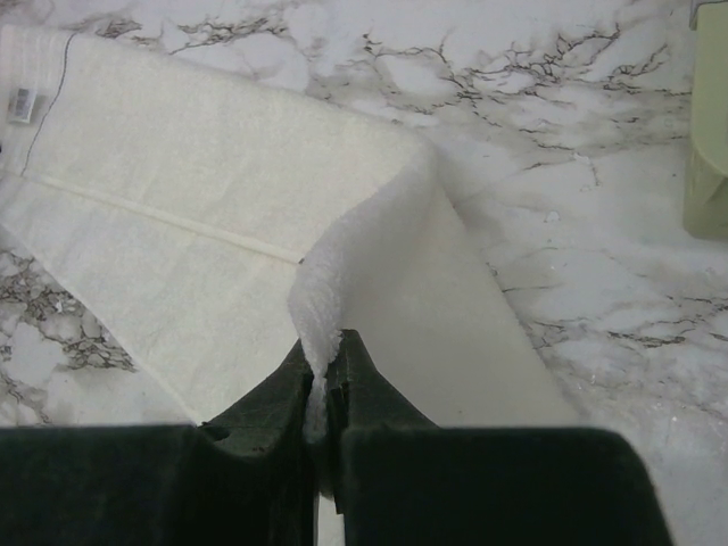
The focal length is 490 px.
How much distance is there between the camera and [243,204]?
0.32 meters

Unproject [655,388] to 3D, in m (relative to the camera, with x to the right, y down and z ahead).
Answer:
(0.129, 0.051, 0.219)

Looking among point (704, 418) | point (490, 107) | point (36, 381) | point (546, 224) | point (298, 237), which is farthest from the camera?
point (36, 381)

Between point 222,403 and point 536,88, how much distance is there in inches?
9.88

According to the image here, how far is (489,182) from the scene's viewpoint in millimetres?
267

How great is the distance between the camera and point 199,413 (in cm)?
29.1

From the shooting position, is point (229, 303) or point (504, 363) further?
point (229, 303)

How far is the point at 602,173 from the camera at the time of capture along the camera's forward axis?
0.25 meters

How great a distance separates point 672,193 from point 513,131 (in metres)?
0.08

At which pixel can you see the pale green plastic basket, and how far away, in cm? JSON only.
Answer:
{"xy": [716, 171], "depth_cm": 15.9}

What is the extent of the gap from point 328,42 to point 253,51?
59mm

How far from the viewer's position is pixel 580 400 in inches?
8.96

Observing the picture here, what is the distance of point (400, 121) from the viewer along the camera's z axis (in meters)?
0.29

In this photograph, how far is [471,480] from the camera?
1.26 inches

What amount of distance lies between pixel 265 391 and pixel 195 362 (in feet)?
0.75

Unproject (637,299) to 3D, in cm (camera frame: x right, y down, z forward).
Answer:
(12.7, 1.2, 23.0)

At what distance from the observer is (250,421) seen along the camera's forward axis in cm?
7.9

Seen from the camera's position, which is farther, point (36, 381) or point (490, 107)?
point (36, 381)
